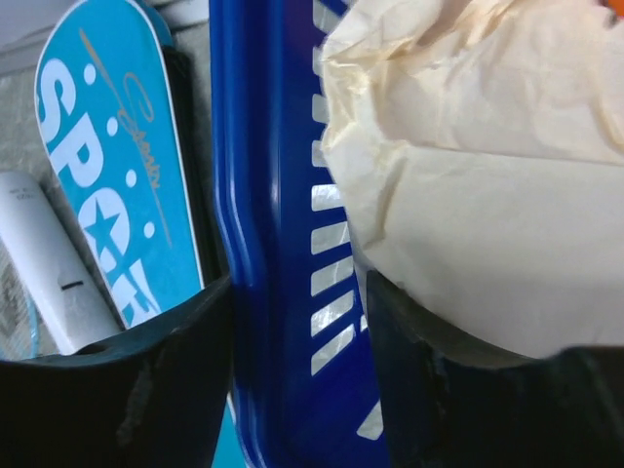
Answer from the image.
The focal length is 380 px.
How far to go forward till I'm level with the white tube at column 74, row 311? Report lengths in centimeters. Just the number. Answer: 13.0
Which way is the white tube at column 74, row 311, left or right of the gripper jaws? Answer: left
